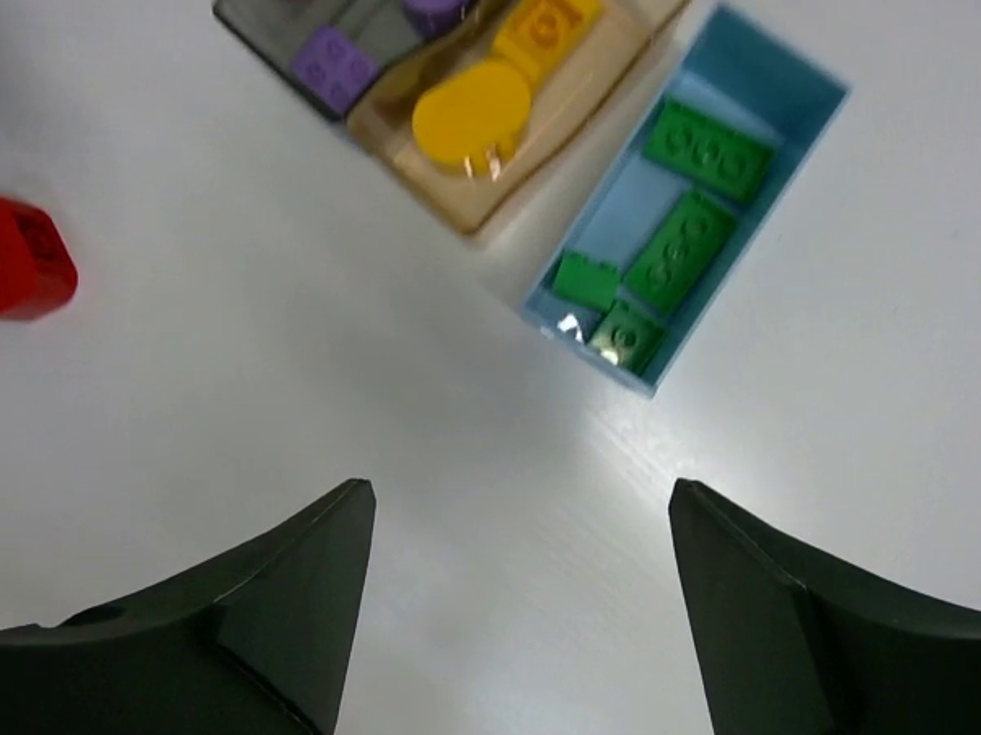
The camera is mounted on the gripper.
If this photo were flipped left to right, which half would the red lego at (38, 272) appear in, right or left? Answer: right
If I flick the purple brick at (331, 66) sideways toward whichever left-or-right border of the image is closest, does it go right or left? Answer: left
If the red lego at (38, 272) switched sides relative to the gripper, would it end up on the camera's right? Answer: yes
